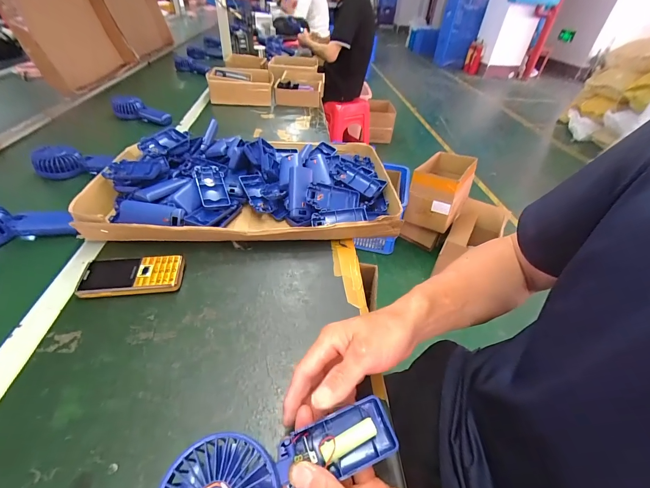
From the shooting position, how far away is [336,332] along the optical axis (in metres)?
0.289

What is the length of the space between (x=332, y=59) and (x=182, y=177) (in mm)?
1683

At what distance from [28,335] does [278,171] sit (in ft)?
1.403

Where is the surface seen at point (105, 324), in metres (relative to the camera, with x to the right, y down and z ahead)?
(-0.275, 0.101, 0.374)

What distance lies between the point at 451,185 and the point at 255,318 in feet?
3.904

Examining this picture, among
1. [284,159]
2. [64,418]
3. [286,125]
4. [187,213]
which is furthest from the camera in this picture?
[286,125]

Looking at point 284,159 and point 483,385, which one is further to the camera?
point 284,159

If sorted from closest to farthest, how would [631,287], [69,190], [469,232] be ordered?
[631,287] < [69,190] < [469,232]

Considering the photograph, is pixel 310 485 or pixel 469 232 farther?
pixel 469 232

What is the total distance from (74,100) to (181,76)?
624 mm

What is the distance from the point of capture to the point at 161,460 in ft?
0.893

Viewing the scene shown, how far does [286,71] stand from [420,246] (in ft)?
3.399

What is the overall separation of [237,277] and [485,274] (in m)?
0.333

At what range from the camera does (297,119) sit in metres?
0.966

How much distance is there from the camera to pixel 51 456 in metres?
0.271

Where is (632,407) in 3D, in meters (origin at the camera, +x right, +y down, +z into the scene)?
(0.193, 0.103, 0.188)

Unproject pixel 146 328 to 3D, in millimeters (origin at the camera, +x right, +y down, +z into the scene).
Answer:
(-221, 105, 371)

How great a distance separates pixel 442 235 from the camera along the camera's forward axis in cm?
153.4

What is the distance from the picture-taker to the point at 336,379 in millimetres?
262

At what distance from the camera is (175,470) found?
222 millimetres

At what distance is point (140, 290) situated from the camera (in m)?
0.399

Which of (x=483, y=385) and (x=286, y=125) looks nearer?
(x=483, y=385)

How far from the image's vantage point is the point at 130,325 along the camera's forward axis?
0.374 metres
